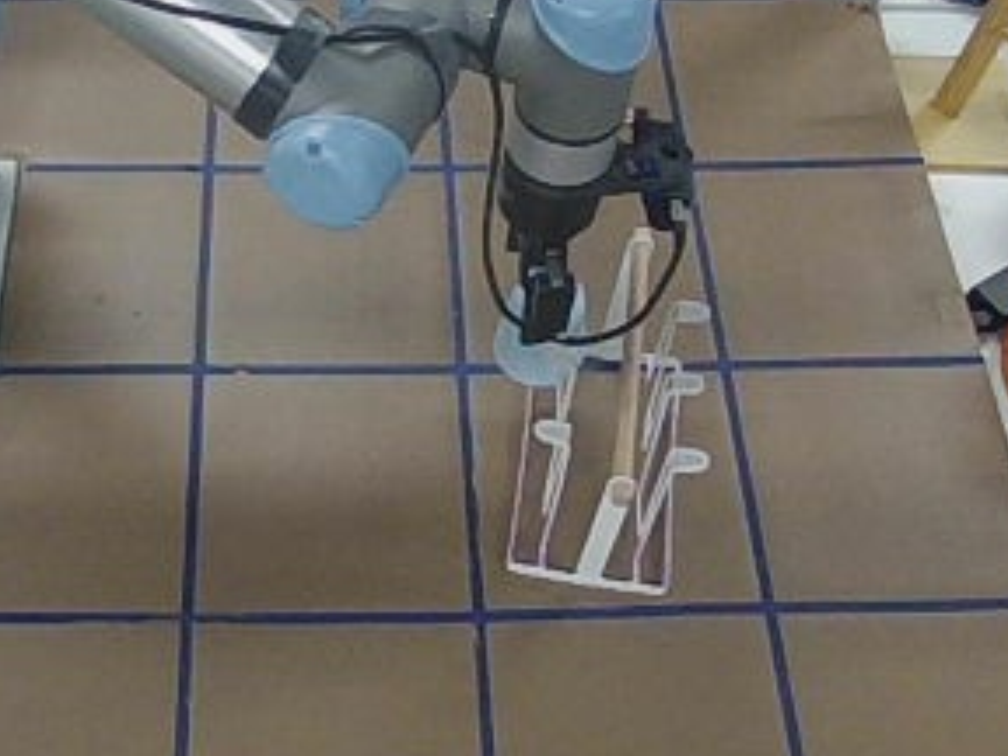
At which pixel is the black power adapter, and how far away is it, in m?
(985, 306), 1.261 m
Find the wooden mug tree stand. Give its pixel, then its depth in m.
(974, 89), 1.419 m
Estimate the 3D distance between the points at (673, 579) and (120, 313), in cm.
55.3
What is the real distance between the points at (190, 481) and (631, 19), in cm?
54.9
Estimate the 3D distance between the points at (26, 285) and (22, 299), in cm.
1.6
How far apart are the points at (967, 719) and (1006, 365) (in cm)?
39.0
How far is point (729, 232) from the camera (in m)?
1.252
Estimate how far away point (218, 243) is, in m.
1.254
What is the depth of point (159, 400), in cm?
116.3
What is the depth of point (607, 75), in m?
0.790
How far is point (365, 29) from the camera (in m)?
0.771
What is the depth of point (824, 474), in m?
1.120
